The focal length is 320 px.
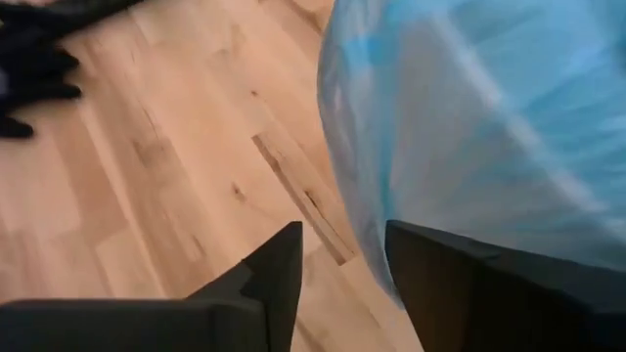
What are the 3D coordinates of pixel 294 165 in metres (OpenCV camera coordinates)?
(-0.024, -0.015, 0.392)

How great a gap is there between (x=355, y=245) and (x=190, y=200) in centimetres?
20.4

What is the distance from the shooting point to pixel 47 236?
37.4 centimetres

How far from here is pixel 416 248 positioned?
0.275 ft

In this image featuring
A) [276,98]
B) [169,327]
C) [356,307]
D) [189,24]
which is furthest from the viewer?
[189,24]

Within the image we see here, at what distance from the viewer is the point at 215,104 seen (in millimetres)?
433

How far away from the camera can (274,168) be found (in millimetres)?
392

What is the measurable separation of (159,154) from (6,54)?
0.901ft

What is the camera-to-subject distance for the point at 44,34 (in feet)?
1.551

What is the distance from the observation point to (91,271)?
1.165 feet

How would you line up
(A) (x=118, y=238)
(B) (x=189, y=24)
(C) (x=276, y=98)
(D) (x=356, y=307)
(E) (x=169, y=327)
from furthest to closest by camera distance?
(B) (x=189, y=24)
(C) (x=276, y=98)
(A) (x=118, y=238)
(D) (x=356, y=307)
(E) (x=169, y=327)

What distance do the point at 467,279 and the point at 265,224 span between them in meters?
0.315

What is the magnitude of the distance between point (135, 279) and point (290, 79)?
12.36 inches

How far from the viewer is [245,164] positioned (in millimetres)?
396

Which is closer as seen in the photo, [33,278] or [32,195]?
[33,278]

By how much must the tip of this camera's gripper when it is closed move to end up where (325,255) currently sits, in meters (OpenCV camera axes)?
(0.002, 0.067, 0.240)

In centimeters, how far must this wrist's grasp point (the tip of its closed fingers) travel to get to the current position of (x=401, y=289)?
2.7

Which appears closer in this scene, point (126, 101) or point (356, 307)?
point (356, 307)

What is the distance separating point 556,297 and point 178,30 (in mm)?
565

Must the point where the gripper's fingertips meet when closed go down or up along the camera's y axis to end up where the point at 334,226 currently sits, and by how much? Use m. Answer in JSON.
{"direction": "down", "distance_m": 0.036}

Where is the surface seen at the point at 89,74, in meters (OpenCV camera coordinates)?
(-0.333, -0.154, 0.464)

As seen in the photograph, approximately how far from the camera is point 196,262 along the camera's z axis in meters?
0.353

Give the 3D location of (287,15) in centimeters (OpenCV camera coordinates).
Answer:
(-4.2, -25.4, 48.9)

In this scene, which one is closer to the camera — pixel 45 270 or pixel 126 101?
pixel 45 270

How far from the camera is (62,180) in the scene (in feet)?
1.317

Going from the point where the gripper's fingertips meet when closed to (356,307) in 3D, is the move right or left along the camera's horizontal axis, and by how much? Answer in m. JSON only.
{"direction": "right", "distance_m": 0.034}
